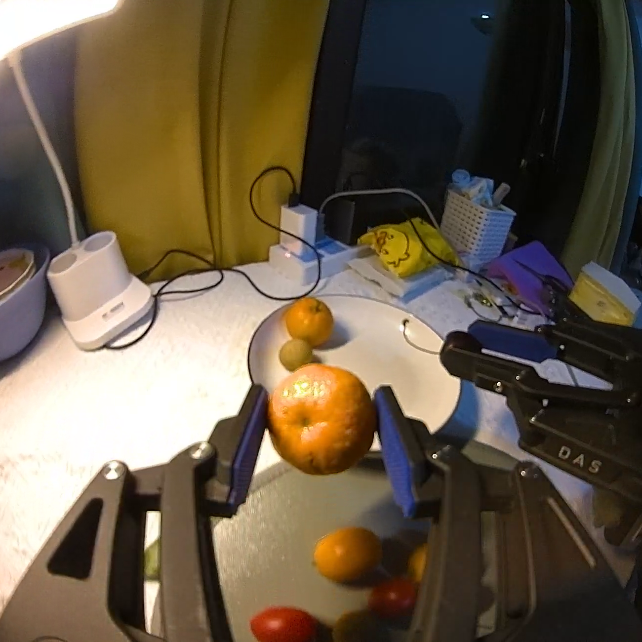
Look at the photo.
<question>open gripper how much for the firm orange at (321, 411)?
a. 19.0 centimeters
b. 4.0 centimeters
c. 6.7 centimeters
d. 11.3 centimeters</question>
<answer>b</answer>
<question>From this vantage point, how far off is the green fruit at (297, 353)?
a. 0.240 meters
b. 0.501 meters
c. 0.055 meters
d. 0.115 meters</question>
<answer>a</answer>
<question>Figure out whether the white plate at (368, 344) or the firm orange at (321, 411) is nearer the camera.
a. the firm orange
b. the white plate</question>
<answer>a</answer>
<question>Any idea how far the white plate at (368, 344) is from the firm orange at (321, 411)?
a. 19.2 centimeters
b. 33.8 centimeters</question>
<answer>a</answer>
